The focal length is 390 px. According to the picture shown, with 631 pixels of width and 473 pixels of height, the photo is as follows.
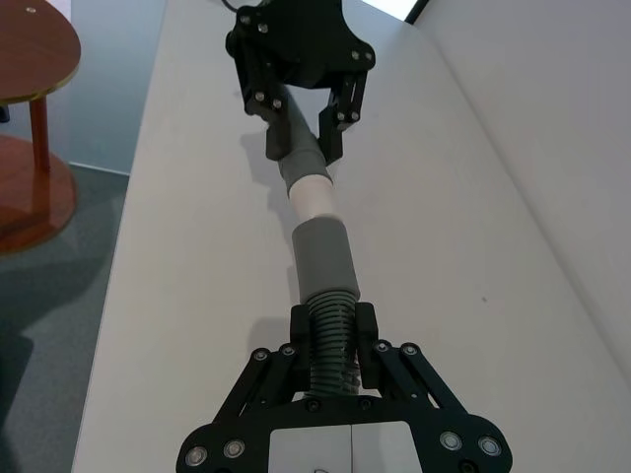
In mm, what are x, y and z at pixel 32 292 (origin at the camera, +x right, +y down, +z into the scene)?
(-700, 137, 940)

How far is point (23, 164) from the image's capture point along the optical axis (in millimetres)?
1060

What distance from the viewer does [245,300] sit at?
0.27m

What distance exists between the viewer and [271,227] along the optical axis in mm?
316

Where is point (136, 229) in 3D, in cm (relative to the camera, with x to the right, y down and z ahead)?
(-12.5, -0.5, 26.7)

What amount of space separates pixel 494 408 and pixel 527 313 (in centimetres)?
11.4

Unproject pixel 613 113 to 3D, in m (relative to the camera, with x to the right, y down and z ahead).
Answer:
(0.343, -0.142, 0.444)

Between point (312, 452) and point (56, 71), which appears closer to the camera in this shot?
point (312, 452)

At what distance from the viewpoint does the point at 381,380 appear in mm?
142

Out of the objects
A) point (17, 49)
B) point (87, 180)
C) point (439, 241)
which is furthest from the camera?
point (87, 180)

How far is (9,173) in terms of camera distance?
1.03 meters

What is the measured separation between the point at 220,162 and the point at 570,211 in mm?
433

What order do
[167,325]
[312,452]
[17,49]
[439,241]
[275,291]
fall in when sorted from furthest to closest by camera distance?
[17,49] > [439,241] > [275,291] > [167,325] > [312,452]

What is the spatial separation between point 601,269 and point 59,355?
41.77 inches

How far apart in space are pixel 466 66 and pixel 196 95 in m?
0.51

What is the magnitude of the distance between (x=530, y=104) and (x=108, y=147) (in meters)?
1.19

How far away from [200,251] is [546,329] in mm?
328

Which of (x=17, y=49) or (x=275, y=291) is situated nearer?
(x=275, y=291)

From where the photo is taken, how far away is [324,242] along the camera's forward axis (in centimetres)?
17.6

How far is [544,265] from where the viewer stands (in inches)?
16.89

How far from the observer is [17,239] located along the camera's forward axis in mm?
947

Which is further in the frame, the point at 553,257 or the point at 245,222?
the point at 553,257

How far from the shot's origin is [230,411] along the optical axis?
0.12m
